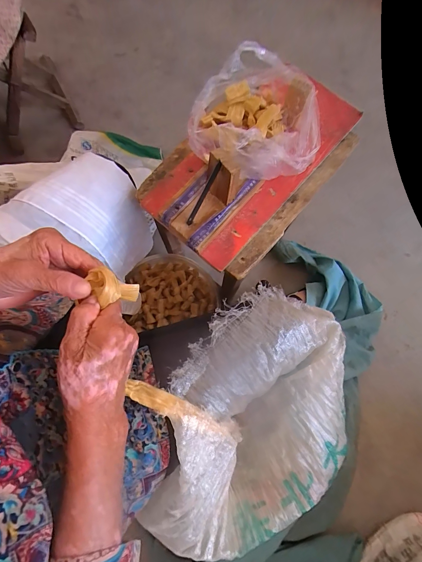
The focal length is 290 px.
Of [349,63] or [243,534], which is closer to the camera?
[243,534]

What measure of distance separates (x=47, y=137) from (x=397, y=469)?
58.24 inches

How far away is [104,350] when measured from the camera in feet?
0.790

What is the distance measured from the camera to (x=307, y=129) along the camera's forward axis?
433 mm

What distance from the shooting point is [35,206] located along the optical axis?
0.406m

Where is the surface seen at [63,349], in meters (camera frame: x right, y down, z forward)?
(-0.124, 0.058, 0.243)

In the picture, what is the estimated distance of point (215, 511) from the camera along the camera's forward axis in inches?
15.84

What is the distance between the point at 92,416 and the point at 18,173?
471 millimetres

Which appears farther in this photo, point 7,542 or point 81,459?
point 81,459

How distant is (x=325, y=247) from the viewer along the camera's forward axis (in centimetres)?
94.0

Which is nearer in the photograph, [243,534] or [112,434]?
[112,434]

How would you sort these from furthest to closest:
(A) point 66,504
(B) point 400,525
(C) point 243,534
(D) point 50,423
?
(B) point 400,525 → (C) point 243,534 → (D) point 50,423 → (A) point 66,504

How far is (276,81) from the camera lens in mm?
461

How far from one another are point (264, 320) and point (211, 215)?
17.1 centimetres

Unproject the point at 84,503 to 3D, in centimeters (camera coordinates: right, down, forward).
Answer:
(-10.0, 17.5, 22.8)

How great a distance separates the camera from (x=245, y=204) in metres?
0.453

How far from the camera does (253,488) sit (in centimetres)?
46.8

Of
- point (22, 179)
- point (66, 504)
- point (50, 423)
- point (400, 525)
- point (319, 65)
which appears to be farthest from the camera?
point (319, 65)

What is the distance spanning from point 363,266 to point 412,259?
0.151 meters

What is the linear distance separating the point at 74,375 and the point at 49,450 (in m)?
0.102

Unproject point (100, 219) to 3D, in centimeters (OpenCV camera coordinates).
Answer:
(-16.8, -9.3, 44.2)

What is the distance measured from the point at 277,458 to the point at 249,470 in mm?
55

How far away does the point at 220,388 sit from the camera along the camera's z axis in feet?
1.175
